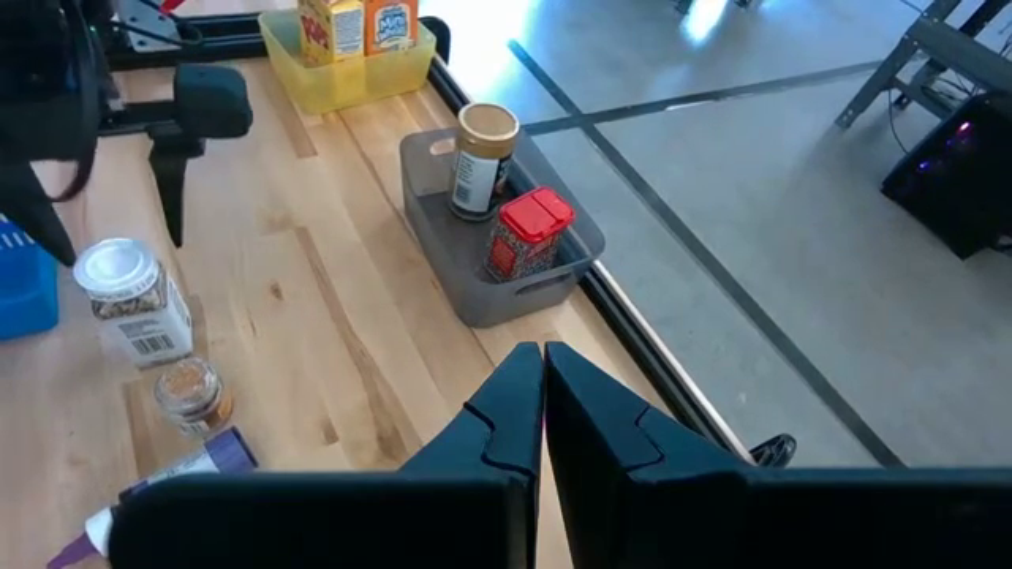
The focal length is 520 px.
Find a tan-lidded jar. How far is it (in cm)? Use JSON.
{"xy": [490, 125], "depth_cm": 48.5}
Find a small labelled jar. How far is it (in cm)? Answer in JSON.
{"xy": [192, 394], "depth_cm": 34.3}
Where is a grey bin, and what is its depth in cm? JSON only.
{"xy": [490, 301], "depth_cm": 44.5}
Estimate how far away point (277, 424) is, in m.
0.397
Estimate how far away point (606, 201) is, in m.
1.953
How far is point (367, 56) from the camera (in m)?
0.602
